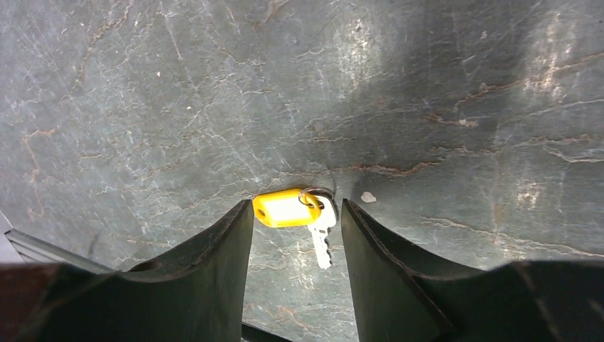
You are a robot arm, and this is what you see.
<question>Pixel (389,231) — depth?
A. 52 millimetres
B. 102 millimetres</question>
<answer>B</answer>
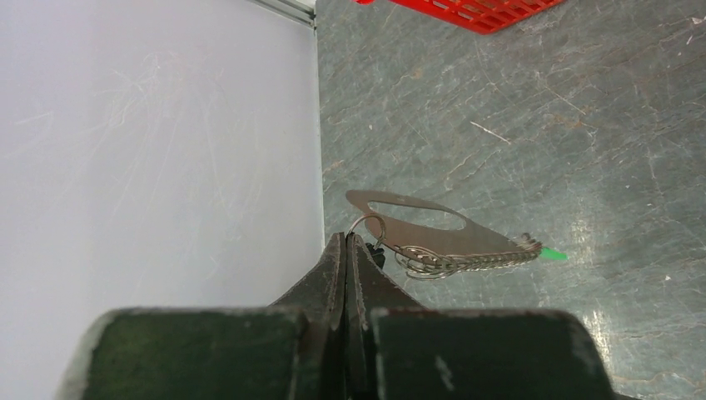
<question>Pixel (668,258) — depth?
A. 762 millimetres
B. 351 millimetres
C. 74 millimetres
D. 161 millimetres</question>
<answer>B</answer>
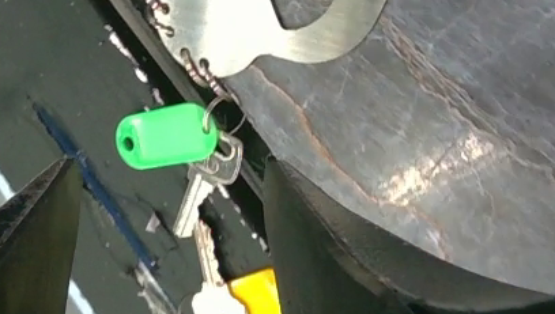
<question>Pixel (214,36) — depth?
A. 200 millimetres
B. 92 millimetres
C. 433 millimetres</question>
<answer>A</answer>
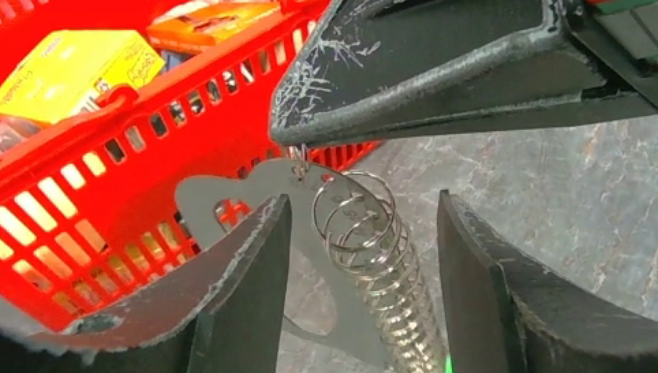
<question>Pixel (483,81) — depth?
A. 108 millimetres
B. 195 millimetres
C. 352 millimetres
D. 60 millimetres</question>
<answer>A</answer>
